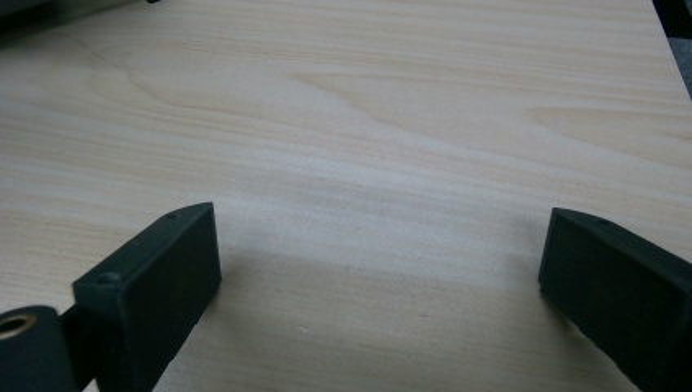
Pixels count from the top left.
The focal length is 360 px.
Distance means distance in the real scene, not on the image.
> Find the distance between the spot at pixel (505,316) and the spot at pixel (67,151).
That's roughly 125mm.
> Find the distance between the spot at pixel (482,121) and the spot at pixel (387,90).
That's roughly 31mm.
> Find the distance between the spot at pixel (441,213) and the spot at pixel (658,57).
That's roughly 105mm.
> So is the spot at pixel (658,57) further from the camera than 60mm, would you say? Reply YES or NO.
YES
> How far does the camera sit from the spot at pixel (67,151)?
101mm or so.
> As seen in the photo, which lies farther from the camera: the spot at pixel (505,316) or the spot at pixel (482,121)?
Looks like the spot at pixel (482,121).
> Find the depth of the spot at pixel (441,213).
93mm from the camera.
